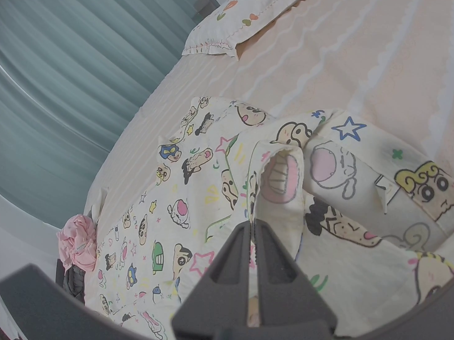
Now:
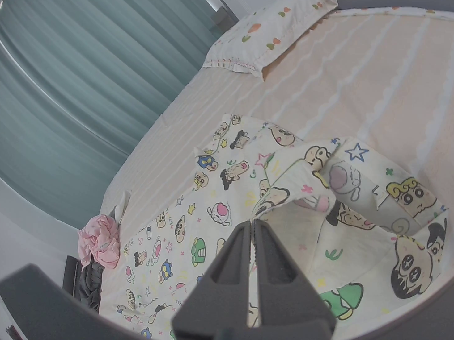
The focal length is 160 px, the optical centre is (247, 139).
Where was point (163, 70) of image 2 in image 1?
[144, 61]
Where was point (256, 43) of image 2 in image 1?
[230, 20]
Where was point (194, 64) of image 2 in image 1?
[176, 55]
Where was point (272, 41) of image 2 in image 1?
[248, 17]
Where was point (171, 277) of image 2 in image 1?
[136, 284]
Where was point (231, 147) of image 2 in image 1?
[196, 133]
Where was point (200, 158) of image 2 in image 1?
[163, 147]
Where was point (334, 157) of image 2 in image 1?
[317, 136]
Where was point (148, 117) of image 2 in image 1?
[129, 110]
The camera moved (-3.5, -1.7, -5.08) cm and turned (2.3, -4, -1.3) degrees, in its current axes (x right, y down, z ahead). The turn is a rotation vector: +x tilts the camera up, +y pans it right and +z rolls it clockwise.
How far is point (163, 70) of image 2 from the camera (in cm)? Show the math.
Same point in image 1: (144, 61)
Lens distortion: too large to triangulate
Depth by eye ≈ 128.9 cm
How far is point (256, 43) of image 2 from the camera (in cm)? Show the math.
Same point in image 1: (230, 20)
Lens distortion: too large to triangulate
Depth by eye ≈ 41.3 cm
